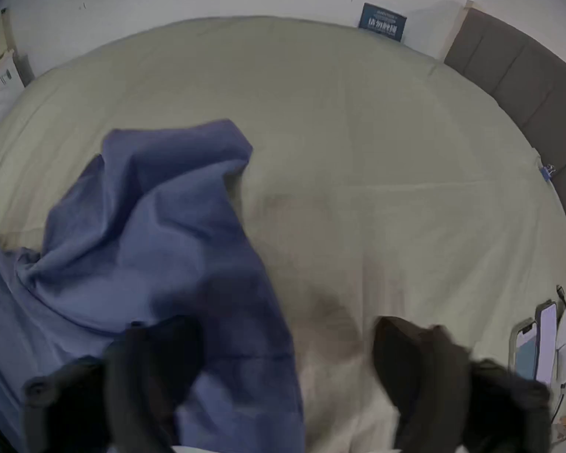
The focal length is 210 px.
### which of point 407,238 and point 247,75 does the camera see from farther away
Answer in a sentence.
Comparing point 247,75 and point 407,238, the more distant object is point 247,75.

### depth from camera for point 248,270
Answer in a sentence.
Point 248,270 is at a depth of 11.3 centimetres.

### Is point 288,291 set back farther from the camera than point 396,168? Answer yes or no.
no

### Tell me the distance between the camera and point 162,69. Answer in a sentence.
Seen from the camera, point 162,69 lies at a depth of 21.9 centimetres.

### dist point 423,197 to point 247,75? Answer in a sentence.
A straight line from point 423,197 to point 247,75 would be 23.1 centimetres long.

